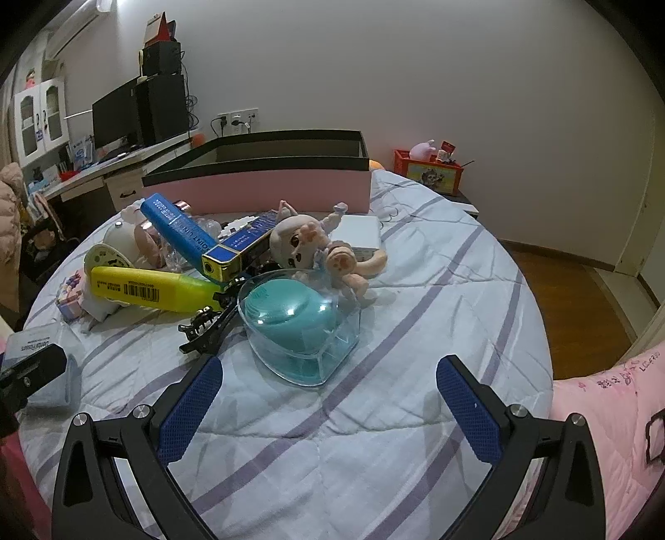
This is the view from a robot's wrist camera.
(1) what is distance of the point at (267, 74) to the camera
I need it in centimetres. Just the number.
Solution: 95.2
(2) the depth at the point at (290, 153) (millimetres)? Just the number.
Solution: 417
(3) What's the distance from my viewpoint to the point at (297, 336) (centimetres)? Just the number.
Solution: 11.9
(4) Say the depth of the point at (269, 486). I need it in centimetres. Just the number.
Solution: 7.9
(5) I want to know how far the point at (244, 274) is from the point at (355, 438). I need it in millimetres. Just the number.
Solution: 114
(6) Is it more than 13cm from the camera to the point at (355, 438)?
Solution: no
